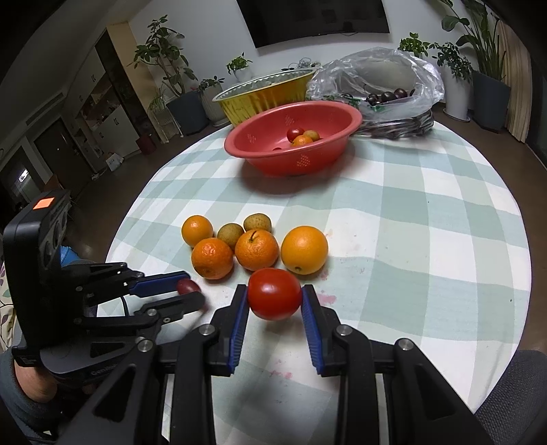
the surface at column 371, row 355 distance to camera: 0.059m
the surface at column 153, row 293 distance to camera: 0.163m
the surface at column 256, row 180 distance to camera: 0.283m
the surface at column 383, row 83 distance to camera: 0.292m
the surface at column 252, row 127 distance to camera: 0.311m
